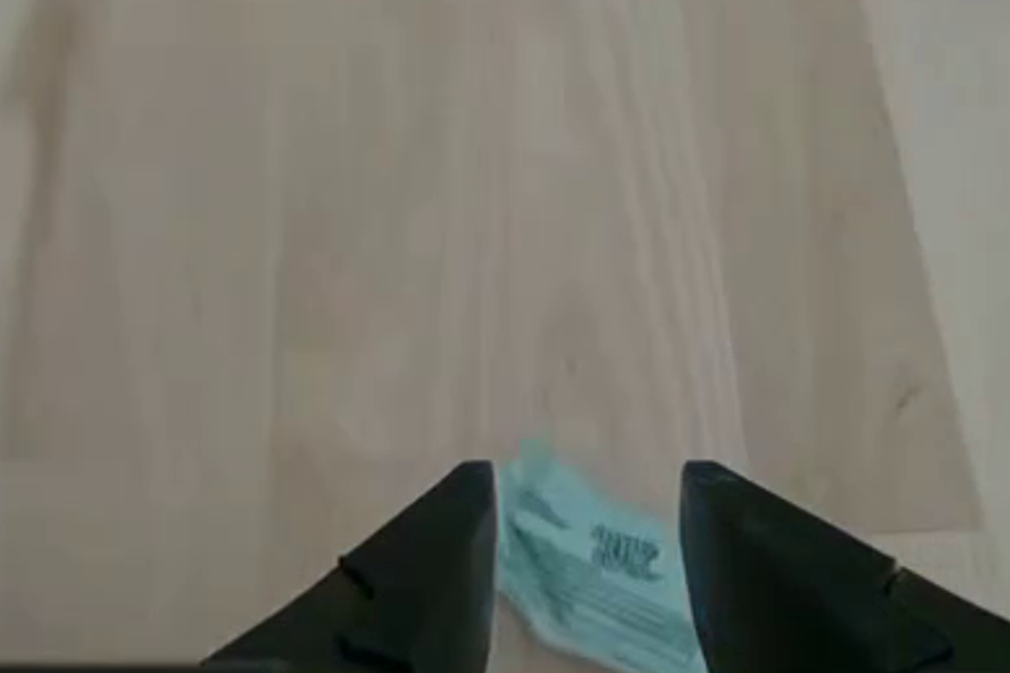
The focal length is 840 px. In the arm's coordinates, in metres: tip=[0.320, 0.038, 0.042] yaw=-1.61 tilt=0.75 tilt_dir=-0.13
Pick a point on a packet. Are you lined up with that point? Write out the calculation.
Packet: at (590, 567)
Going straight down, the gripper lands at: (542, 547)
Gap right in the image ≈ 0.009 m
Gap up in the image ≈ -0.003 m
Image right, in the arm's axes = (cos(yaw), sin(yaw)) = (cos(-1.61), sin(-1.61)) = (-0.039, -0.999)
Image up, in the arm's axes = (-sin(yaw), cos(yaw)) = (0.999, -0.039)
Move = gap right * image right + gap up * image up = 0.009 * (-0.039, -0.999) + (-0.003) * (0.999, -0.039) = (-0.003, -0.009) m
Goal = tip + move = (0.320, 0.038) + (-0.003, -0.009) = (0.317, 0.029) m
Distance to move = sqrt((-0.003)^2 + (-0.009)^2) = 0.009 m
Lined up (within 0.02 m)? 0.009 < 0.02, so yes
